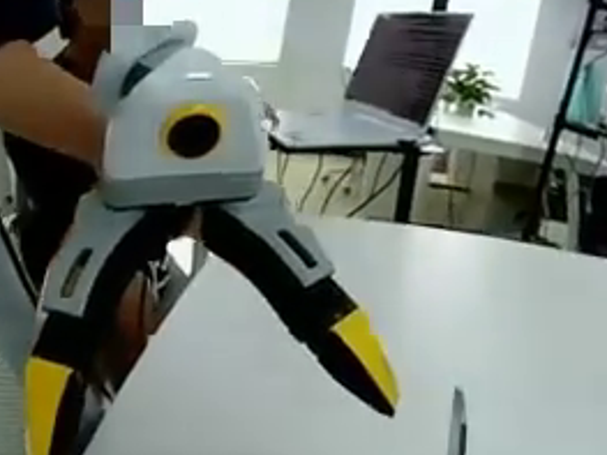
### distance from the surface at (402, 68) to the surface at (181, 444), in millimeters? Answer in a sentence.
In the real scene, the surface at (402, 68) and the surface at (181, 444) are separated by 790 millimeters, point to point.

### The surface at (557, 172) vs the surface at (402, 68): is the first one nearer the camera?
No.

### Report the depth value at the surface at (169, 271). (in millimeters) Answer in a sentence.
The surface at (169, 271) appears at a camera distance of 1187 millimeters.

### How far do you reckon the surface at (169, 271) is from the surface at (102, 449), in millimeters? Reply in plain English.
Straight-line distance, the surface at (169, 271) to the surface at (102, 449): 908 millimeters.

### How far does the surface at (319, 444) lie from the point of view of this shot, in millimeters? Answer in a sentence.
Relative to the camera, the surface at (319, 444) sits at a depth of 313 millimeters.

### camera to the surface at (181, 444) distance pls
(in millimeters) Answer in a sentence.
Along the camera's viewing axis, the surface at (181, 444) is 310 millimeters out.

